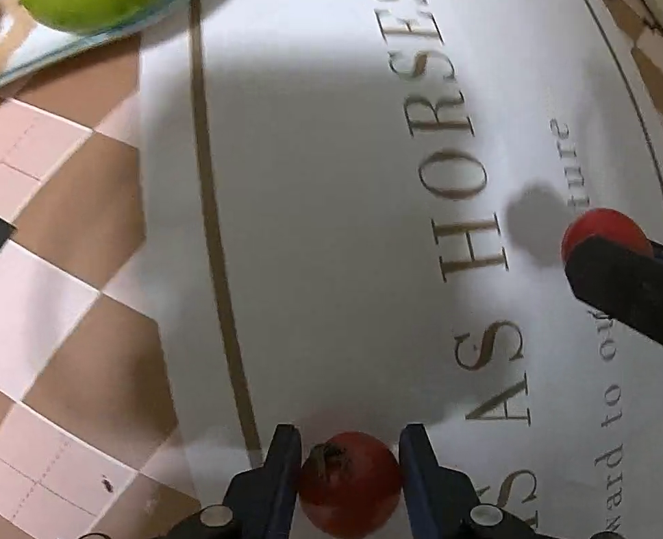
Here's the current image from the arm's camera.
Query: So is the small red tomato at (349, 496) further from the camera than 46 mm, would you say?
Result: Yes.
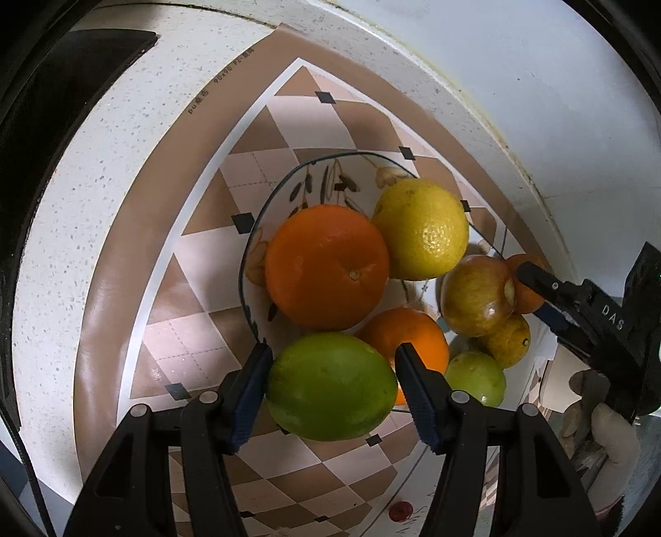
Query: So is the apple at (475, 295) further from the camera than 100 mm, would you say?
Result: Yes.
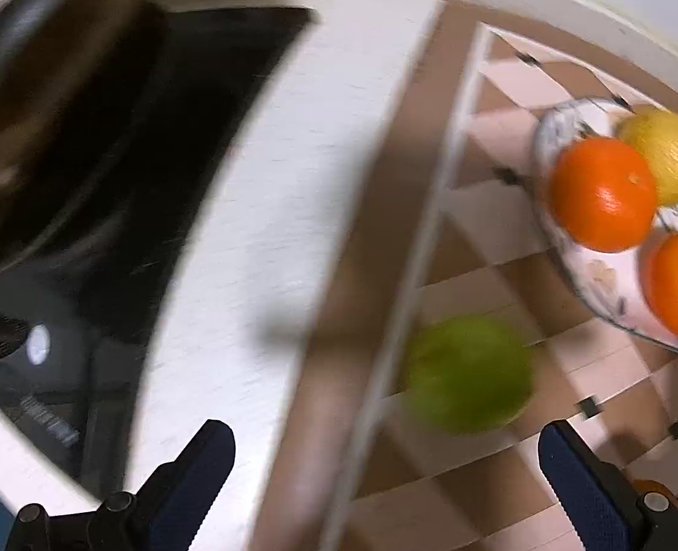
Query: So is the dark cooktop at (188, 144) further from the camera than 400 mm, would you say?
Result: No.
